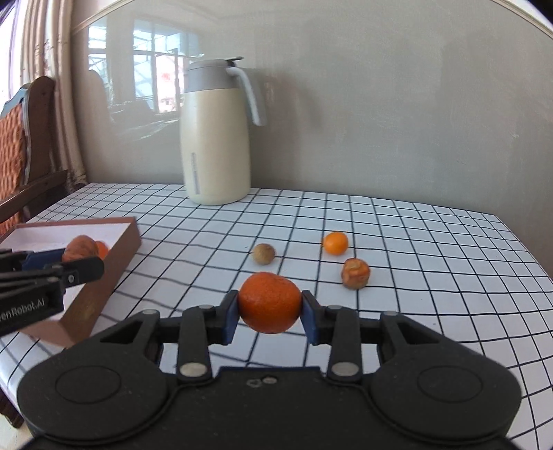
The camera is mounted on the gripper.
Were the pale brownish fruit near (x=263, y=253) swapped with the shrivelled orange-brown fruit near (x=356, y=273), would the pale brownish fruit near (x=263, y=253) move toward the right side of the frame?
yes
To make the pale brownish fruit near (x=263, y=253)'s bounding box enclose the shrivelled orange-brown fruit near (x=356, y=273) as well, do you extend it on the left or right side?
right
